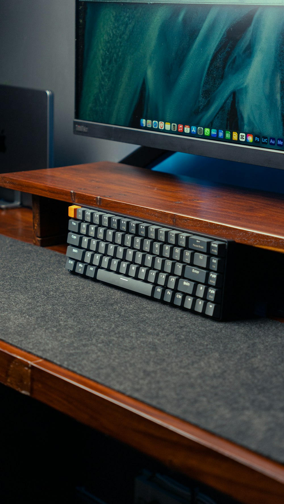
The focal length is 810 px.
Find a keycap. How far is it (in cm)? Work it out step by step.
Position in the image: (125, 282)
Opposite edges: (96, 273), (152, 291)
Span in the image = √((152 - 96)² + (291 - 273)²) = 59 px
Physical span ≈ 10.6 cm
Distance = focal length · physical span / span in the image = 810 · 10.6 / 59 = 145.5 cm
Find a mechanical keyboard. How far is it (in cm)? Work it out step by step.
Position in the image: (150, 259)
Opposite edges: (68, 232), (229, 287)
Span in the image = √((229 - 68)² + (287 - 232)²) = 170 px
Physical span ≈ 30.4 cm
Distance = focal length · physical span / span in the image = 810 · 30.4 / 170 = 144.8 cm
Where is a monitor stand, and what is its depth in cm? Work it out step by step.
Position in the image: (146, 157)
Opposite edges: (119, 161), (174, 153)
Span in the image = √((174 - 119)² + (161 - 153)²) = 56 px
Physical span ≈ 13.4 cm
Distance = focal length · physical span / span in the image = 810 · 13.4 / 56 = 193.8 cm
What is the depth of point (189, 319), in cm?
139.5
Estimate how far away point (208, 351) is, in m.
1.280
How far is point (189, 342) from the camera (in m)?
1.306
